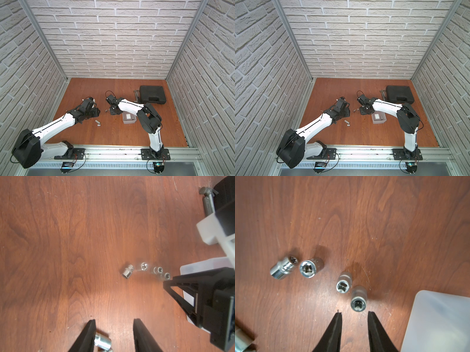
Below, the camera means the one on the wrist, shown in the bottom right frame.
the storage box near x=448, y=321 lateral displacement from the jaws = right: 11.0 cm
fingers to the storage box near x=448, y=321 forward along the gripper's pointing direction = 1.5 cm
